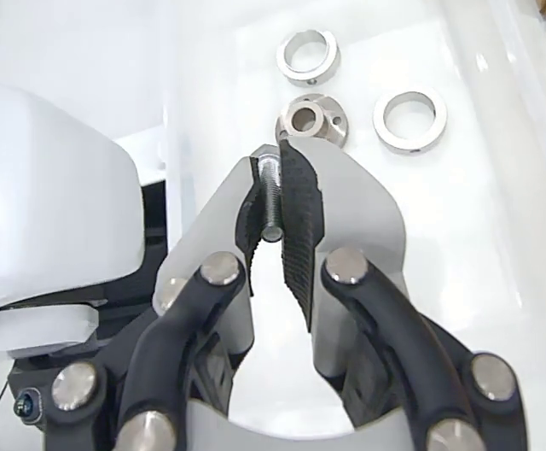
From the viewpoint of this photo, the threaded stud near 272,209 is 5.0 inches away.
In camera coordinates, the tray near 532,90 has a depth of 10.0 inches.
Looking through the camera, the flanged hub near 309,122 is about 11.8 inches away.
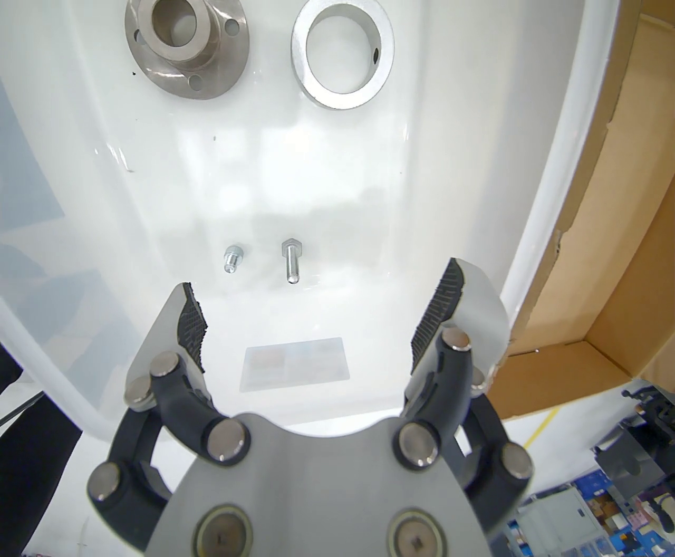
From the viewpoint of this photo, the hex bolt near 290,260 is 6.5 inches away.
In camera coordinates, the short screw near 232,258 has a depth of 6.6 inches.
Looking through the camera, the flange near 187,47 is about 3.9 inches away.
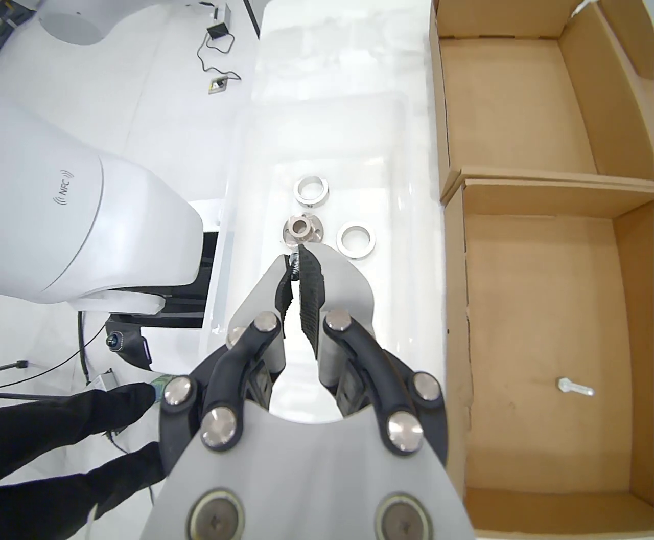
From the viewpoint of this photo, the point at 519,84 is 12.7 inches away.
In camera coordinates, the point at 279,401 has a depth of 11.8 inches.
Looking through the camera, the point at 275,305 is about 3.8 inches away.
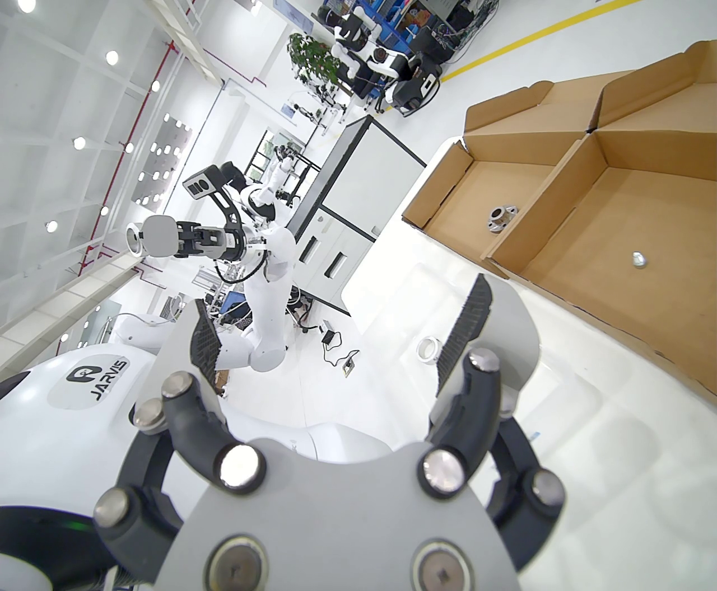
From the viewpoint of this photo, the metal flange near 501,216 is 17.9 inches away.
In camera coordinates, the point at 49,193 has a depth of 133.9 inches.
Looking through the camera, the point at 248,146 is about 169.9 inches away.
